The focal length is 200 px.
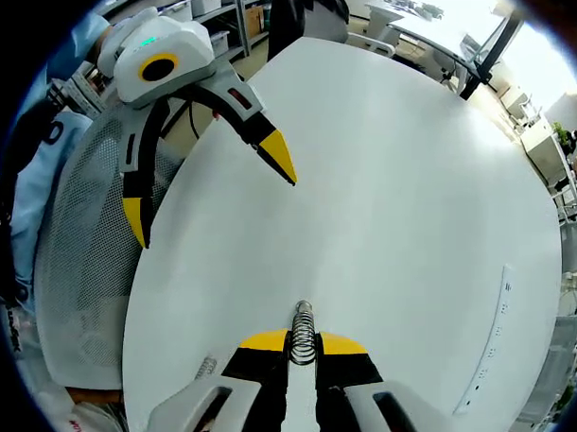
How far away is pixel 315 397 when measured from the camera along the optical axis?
6.53 inches

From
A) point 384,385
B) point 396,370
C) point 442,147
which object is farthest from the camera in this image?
point 442,147

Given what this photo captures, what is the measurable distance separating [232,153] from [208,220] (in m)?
0.100

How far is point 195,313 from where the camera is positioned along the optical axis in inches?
7.97

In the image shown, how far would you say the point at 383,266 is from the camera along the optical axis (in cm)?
21.4

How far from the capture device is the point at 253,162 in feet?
0.856

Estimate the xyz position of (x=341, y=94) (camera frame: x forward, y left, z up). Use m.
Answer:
(0.304, -0.092, 0.222)

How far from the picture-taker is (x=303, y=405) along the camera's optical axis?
0.533 ft

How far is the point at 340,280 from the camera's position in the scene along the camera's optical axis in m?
0.211

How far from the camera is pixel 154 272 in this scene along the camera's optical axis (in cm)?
21.8

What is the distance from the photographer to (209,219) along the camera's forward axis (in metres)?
0.238

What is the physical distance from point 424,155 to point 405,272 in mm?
195

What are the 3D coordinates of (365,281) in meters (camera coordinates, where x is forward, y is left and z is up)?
(0.210, -0.088, -0.074)

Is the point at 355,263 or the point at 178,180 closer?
the point at 355,263

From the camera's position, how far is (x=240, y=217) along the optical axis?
23.7 centimetres

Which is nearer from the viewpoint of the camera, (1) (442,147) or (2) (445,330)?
(2) (445,330)

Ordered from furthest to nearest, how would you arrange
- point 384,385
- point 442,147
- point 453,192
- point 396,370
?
point 442,147 > point 453,192 > point 396,370 > point 384,385

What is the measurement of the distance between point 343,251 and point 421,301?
0.125 m

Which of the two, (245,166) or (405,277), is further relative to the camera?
(245,166)

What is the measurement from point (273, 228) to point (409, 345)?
22.9cm

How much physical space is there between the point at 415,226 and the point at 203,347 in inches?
12.27

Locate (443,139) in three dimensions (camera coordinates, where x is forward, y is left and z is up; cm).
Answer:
(27.7, -28.7, 15.5)

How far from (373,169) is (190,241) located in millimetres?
258
